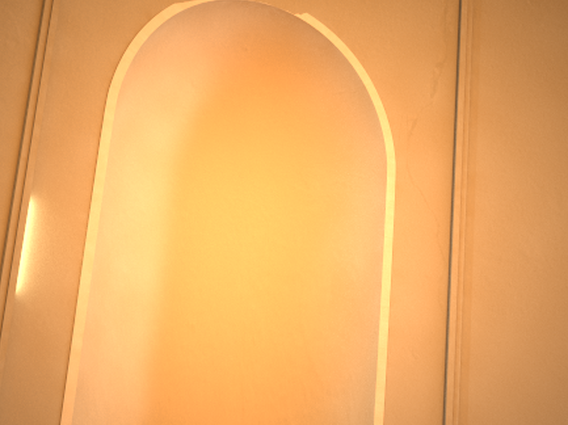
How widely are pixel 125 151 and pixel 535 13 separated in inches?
57.8

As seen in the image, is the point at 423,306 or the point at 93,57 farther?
the point at 423,306

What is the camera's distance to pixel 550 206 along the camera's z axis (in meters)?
3.76

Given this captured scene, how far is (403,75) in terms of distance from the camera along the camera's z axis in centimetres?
380

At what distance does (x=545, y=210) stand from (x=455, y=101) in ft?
1.50

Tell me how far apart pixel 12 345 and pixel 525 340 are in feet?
5.16

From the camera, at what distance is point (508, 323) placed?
11.9ft

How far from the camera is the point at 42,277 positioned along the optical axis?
312 centimetres

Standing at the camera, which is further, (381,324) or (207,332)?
(207,332)

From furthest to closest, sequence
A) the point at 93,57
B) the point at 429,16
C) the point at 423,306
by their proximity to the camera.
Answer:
the point at 429,16
the point at 423,306
the point at 93,57

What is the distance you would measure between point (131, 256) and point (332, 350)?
707 mm

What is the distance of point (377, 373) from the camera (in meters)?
3.48

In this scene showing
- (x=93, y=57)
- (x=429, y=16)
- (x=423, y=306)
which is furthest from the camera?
(x=429, y=16)

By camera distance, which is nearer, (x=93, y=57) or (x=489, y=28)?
(x=93, y=57)

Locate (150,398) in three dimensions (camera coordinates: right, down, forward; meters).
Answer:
(-0.42, 0.59, 3.67)

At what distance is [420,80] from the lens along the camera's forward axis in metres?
3.81

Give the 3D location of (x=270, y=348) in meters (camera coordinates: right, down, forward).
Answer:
(-0.04, 0.44, 3.80)

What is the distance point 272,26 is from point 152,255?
840mm

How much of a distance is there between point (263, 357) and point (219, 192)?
0.59 metres

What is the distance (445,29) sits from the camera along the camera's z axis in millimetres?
3889

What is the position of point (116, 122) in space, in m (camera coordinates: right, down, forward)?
(-0.53, -0.28, 3.63)

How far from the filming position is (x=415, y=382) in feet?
11.5

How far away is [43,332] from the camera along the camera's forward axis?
309 centimetres
